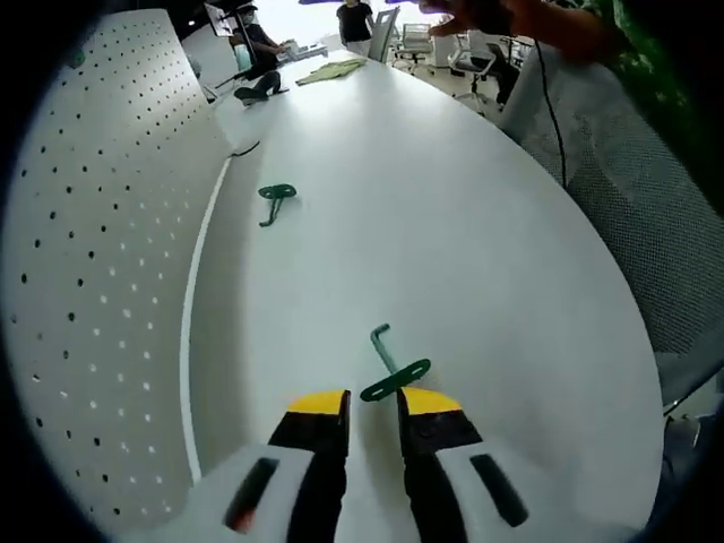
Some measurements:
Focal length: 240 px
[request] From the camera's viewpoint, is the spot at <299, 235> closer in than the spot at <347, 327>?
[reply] No.
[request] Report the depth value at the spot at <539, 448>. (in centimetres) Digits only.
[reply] 9.6
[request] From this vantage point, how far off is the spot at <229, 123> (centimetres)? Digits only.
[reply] 50.9
